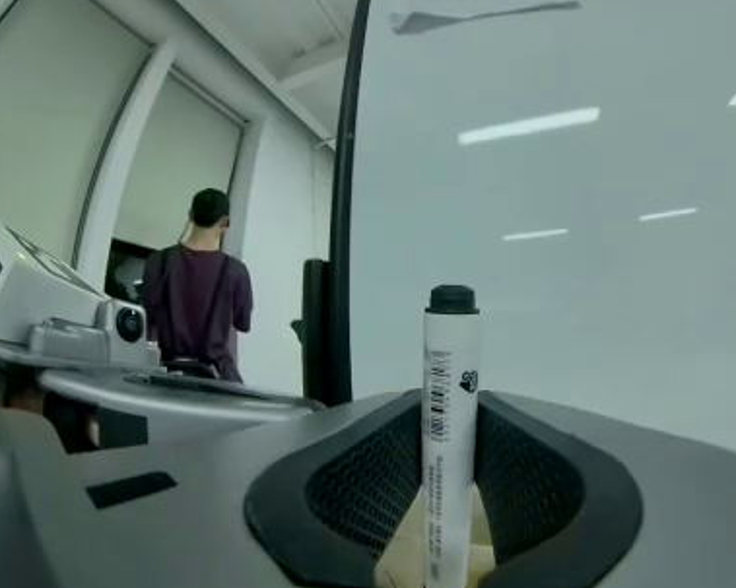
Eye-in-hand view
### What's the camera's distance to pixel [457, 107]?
0.198 m

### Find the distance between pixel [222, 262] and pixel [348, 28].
1.479 m

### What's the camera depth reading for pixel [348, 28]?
1.342 m

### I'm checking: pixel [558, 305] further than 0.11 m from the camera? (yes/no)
yes

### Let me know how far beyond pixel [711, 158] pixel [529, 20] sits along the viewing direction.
0.071 m

